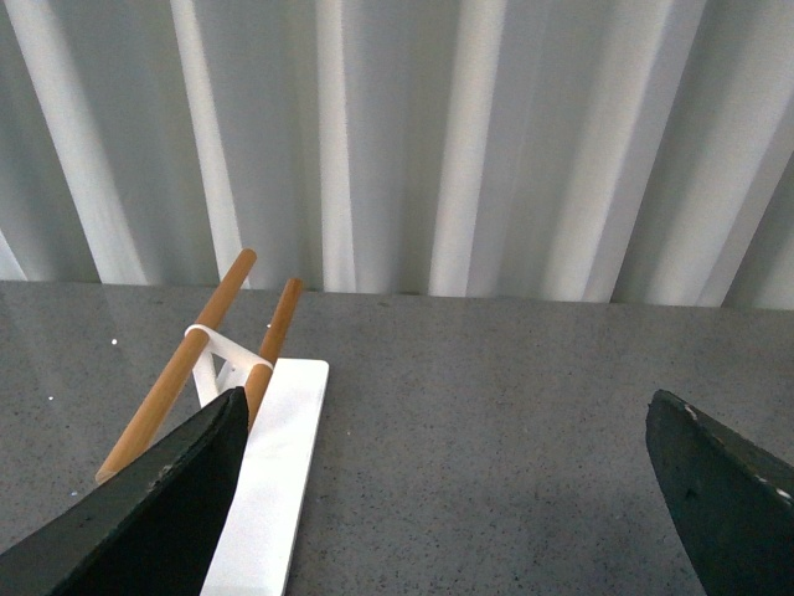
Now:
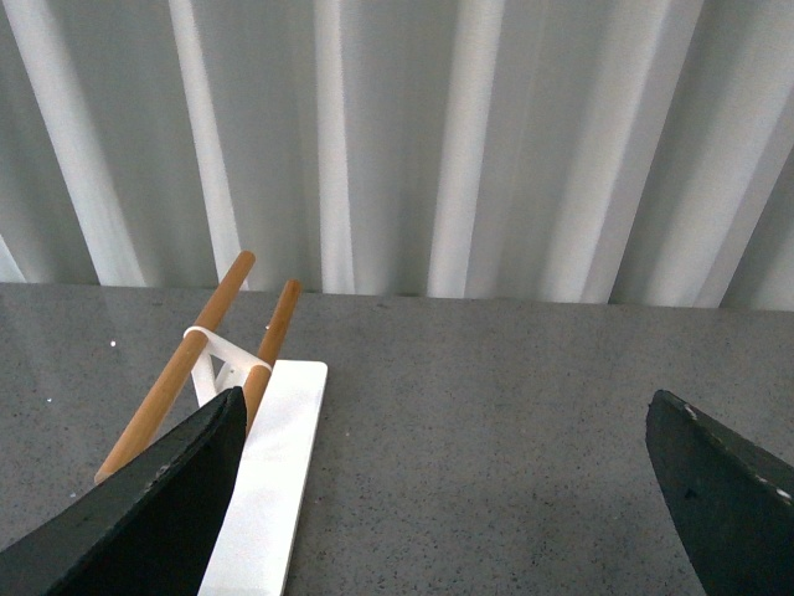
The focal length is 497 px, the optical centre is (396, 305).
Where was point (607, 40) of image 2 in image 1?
[610, 38]
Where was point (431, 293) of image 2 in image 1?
[432, 292]
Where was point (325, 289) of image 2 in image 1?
[326, 288]
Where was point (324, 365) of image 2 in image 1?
[325, 364]
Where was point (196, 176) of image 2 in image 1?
[197, 174]
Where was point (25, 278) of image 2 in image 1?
[26, 276]
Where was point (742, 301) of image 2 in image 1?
[744, 300]
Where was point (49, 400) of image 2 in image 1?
[50, 398]
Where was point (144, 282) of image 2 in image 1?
[145, 280]
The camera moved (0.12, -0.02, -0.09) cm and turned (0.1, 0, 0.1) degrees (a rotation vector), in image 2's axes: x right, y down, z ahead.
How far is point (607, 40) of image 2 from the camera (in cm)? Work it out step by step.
In image 1: (610, 38)
Lens distortion: small
With the camera's turn undone = (610, 38) rotated by (-0.1, 0, -0.1) degrees = (609, 39)
Shift in x = 609 - 607 = 2 px, too small to triangulate
Depth by eye ≈ 50.9 cm
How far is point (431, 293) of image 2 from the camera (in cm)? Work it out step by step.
In image 1: (432, 292)
Lens distortion: small
With the camera's turn undone = (432, 292) rotated by (-0.1, 0, -0.1) degrees = (432, 293)
Shift in x = 432 - 431 = 1 px, too small to triangulate
Depth by eye ≈ 67.8 cm
